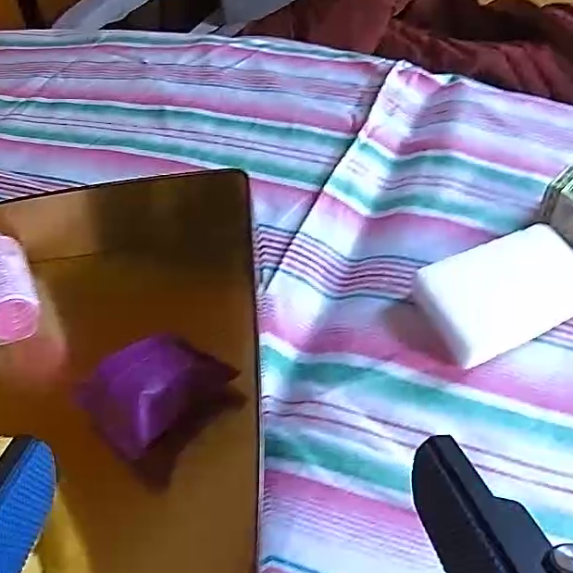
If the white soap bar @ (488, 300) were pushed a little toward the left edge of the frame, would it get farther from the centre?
no
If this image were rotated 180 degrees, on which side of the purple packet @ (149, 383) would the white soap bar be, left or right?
left
